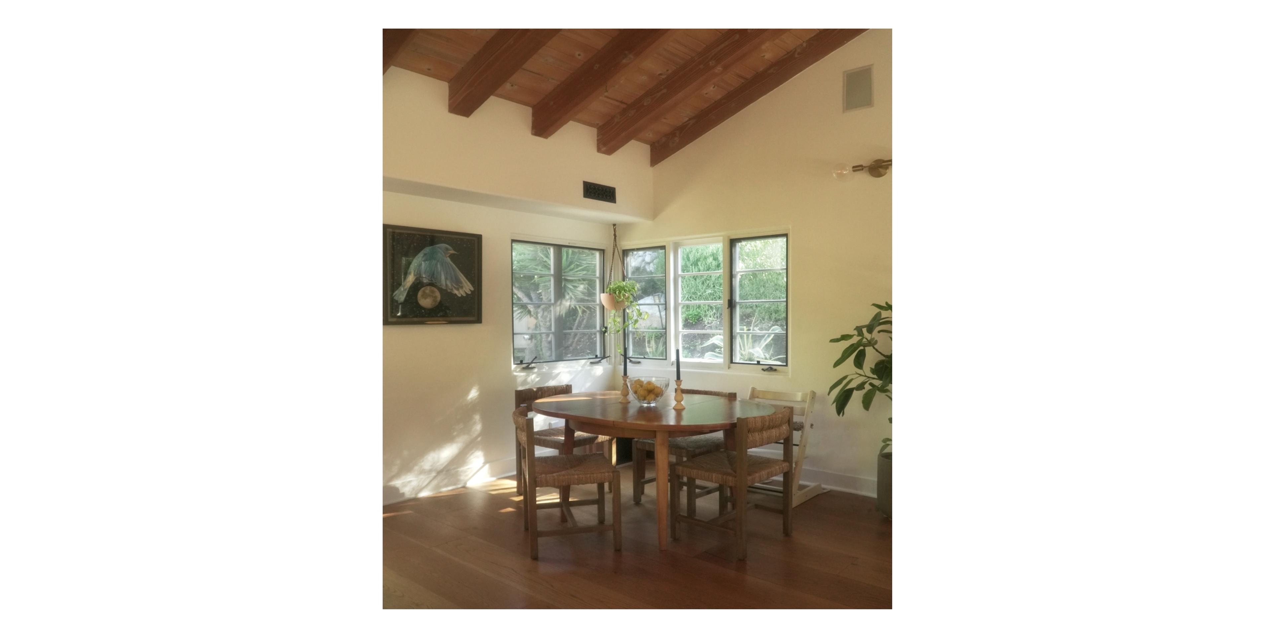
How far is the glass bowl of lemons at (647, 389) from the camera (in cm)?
408.6
